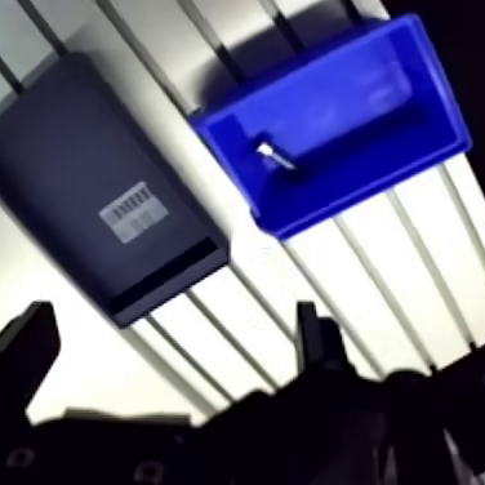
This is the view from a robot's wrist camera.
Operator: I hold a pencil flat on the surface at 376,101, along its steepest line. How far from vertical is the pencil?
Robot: about 87°
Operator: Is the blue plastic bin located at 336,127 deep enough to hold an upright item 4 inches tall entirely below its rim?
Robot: no
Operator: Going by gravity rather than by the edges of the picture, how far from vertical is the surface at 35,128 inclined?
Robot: about 87°
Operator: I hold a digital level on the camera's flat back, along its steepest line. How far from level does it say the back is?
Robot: about 25°
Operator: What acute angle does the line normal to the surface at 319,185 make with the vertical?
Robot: about 85°
